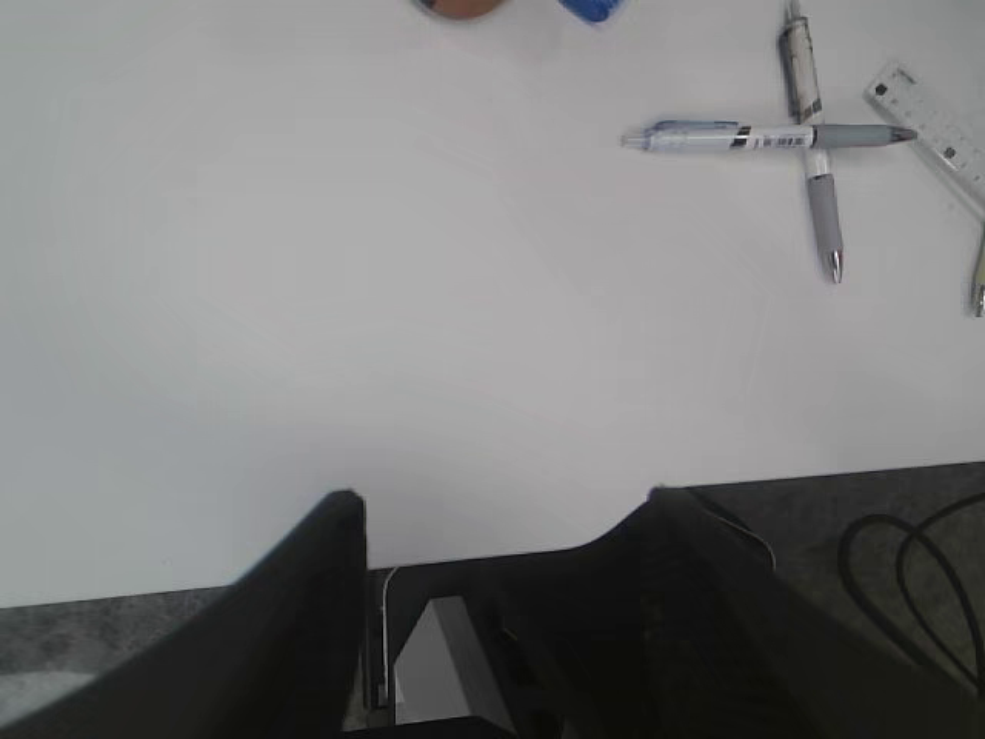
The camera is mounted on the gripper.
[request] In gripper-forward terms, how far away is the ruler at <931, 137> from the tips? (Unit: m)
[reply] ~0.324m.
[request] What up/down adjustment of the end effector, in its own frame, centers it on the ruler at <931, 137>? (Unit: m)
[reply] Up 0.029m.
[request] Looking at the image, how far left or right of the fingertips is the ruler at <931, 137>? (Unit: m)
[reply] Right 0.231m.
